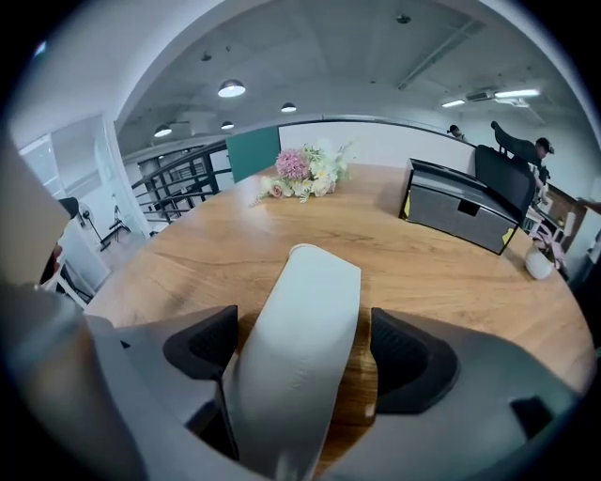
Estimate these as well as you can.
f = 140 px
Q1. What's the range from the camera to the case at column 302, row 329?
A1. Around 8.0 centimetres

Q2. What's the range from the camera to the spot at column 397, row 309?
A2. Around 9.7 centimetres

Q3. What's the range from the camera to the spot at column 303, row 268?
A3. Around 11.2 centimetres

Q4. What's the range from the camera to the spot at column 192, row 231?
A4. Around 22.6 centimetres

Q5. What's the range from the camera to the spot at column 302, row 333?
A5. Around 7.8 centimetres

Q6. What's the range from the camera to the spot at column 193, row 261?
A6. Around 16.1 centimetres

